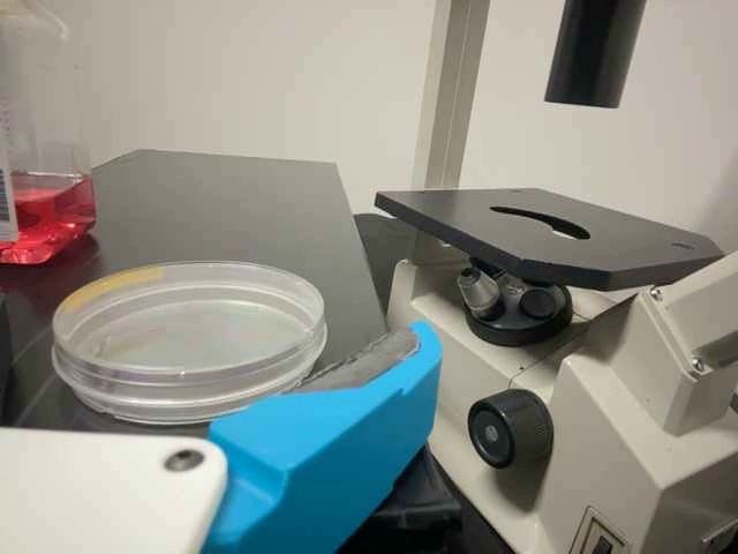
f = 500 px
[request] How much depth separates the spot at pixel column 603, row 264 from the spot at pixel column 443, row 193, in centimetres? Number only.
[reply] 14.2
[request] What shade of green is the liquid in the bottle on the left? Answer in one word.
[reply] Red
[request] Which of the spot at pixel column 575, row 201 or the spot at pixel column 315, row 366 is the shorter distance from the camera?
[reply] spot at pixel column 315, row 366
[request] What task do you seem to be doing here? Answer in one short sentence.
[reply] I seem to be handling a petri dish next to a microscope, perhaps to place it on the stage.
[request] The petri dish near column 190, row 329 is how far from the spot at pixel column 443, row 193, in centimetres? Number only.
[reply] 25.8
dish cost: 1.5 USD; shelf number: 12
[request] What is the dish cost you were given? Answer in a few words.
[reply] 1.5 USD
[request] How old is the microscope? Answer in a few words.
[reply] Can't tell from the photo.
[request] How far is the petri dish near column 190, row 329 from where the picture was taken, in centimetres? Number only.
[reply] 21.1
